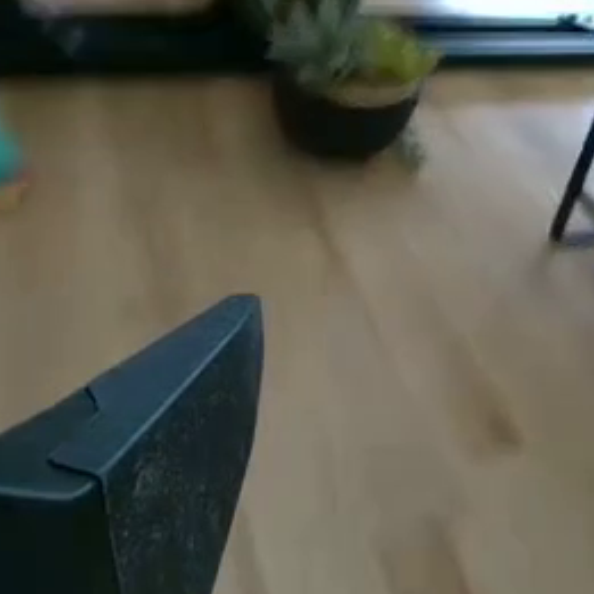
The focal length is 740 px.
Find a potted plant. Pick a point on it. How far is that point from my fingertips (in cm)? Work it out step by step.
Where the fingertips would meet: at (448, 322), depth ≈ 10.9 cm
Potted plant: at (356, 62), depth ≈ 44.6 cm
Forward = object depth - fingertip depth = 44.6 - 10.9 = 33.7 cm
Right of the fingertips ≈ -2.3 cm
Down from the fingertips ≈ -10.0 cm
Straight-line distance = √(forward² + right² + down²) = √(33.7² + (-2.3)² + (-10.0)²) = 35.2 cm
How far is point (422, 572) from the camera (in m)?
0.286
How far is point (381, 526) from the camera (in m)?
0.298
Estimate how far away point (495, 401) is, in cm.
35.8
